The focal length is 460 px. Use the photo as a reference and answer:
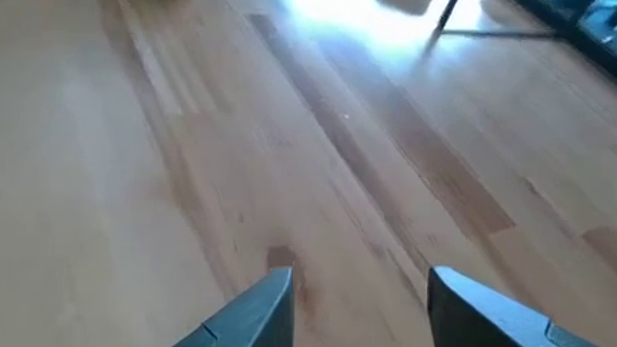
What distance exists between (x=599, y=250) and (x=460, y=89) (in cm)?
16.5

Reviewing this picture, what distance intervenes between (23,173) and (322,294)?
13.6cm

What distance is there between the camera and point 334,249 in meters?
0.217

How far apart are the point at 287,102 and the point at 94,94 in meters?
0.109

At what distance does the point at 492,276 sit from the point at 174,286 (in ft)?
0.515

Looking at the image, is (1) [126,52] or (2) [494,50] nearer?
(1) [126,52]

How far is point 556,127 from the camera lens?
14.96 inches

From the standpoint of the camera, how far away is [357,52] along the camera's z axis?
37.1 centimetres

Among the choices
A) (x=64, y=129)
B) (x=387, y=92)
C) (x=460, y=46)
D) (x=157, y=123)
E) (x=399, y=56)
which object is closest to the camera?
(x=64, y=129)

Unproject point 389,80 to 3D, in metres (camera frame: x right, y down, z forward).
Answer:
(0.061, -0.069, 0.353)

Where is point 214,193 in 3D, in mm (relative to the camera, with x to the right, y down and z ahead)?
(-44, 10, 221)

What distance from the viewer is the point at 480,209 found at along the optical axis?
0.892ft

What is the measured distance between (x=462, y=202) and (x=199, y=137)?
0.154 meters

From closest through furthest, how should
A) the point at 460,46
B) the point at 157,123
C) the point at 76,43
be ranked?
the point at 157,123
the point at 76,43
the point at 460,46

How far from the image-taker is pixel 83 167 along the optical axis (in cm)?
21.0

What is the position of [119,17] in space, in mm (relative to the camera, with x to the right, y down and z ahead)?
(-120, -99, 307)

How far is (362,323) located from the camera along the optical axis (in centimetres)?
19.1

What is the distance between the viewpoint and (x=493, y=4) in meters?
0.568

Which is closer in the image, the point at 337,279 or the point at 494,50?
the point at 337,279

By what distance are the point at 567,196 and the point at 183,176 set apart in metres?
0.254

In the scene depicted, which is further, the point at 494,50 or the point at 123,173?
the point at 494,50

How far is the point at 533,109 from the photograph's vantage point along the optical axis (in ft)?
1.293

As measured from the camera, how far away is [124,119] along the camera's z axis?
0.787 ft
